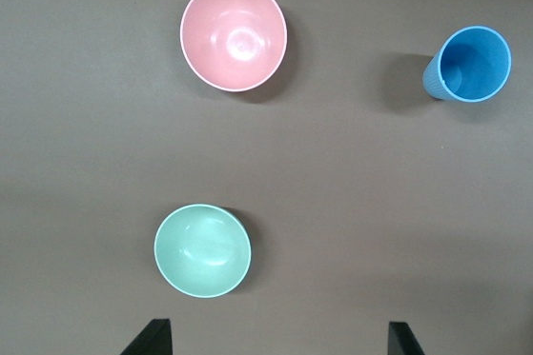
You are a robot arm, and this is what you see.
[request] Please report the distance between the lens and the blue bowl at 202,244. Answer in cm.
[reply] In camera coordinates, the blue bowl at 202,244 has a depth of 55.6 cm.
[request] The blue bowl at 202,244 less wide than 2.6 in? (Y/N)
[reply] N.
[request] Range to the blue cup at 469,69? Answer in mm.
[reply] In this image, the depth of the blue cup at 469,69 is roughly 490 mm.
